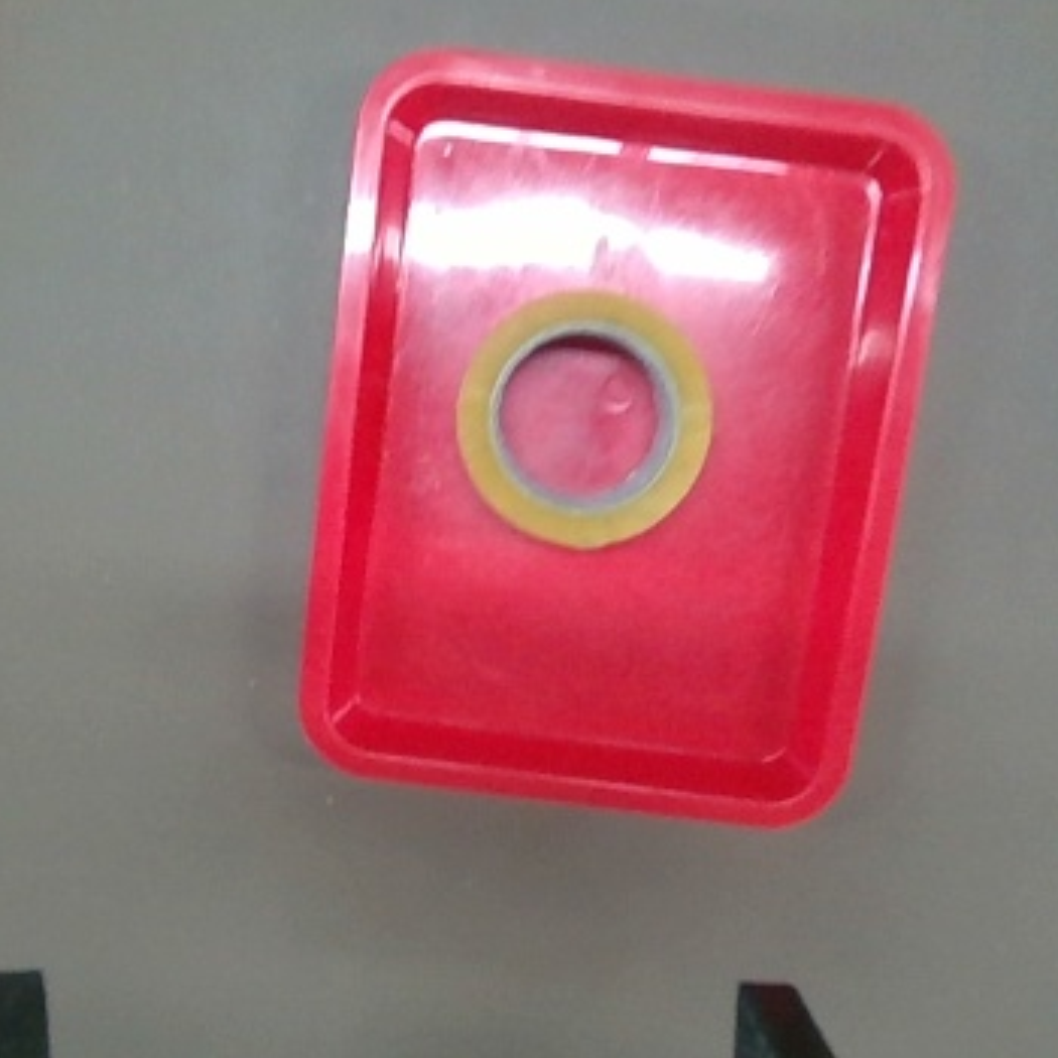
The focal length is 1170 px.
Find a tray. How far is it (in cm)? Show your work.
Pixel: (684, 231)
Edge pixels: (575, 802), (666, 80)
Apparent size = sqrt((666 - 575)**2 + (802 - 80)**2) = 728 px
Actual size ~ 33.1 cm
Distance from the camera = focal length * actual size / apparent size = 1170 * 33.1 / 728 = 53.2 cm
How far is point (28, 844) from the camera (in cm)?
60.8
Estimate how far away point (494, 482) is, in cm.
53.1
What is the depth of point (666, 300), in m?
0.550
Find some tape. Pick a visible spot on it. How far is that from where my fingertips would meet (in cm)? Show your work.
Where the fingertips would meet: at (402, 1008), depth ~ 16.4 cm
Tape: at (581, 524), depth ~ 52.9 cm
Forward = object depth - fingertip depth = 52.9 - 16.4 = 36.5 cm
Right of the fingertips ~ 5.7 cm
Down from the fingertips ~ -8.6 cm
Straight-line distance = sqrt(forward**2 + right**2 + down**2) = sqrt(36.5**2 + 5.7**2 + (-8.6)**2) = 37.9 cm
